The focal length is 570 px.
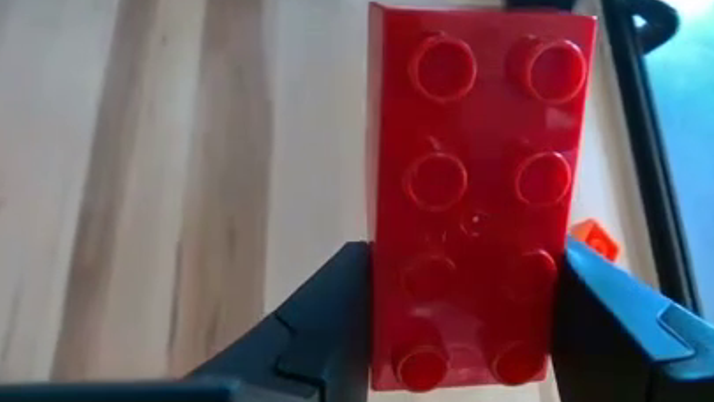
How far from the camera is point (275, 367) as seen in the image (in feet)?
0.207

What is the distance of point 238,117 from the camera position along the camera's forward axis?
1.040 ft

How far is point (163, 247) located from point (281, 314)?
21.9cm

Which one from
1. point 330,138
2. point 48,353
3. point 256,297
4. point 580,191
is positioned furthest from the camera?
point 580,191

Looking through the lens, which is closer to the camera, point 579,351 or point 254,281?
point 579,351

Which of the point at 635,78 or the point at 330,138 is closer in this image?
the point at 330,138

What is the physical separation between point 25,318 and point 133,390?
245 millimetres

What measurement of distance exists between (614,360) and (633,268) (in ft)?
1.345

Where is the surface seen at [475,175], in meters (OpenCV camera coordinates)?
(0.017, -0.004, 0.081)

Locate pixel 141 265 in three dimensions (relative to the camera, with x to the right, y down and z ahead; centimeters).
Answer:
(-9.8, 2.9, 27.3)

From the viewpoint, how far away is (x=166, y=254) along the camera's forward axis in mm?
280

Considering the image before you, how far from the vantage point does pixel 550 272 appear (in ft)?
0.292

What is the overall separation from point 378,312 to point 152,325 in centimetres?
20.5

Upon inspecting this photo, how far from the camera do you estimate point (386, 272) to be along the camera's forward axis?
0.088m

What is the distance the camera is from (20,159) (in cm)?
26.2

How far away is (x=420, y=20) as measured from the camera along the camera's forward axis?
75 millimetres

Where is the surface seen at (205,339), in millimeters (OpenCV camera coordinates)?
(-70, 64, 277)

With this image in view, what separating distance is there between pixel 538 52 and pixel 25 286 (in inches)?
9.66

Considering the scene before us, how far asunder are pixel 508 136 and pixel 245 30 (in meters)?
0.285

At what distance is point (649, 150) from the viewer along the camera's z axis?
1.542ft

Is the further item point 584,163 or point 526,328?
point 584,163

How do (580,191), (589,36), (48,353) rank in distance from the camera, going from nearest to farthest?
1. (589,36)
2. (48,353)
3. (580,191)

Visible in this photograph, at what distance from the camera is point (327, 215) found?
0.325 meters
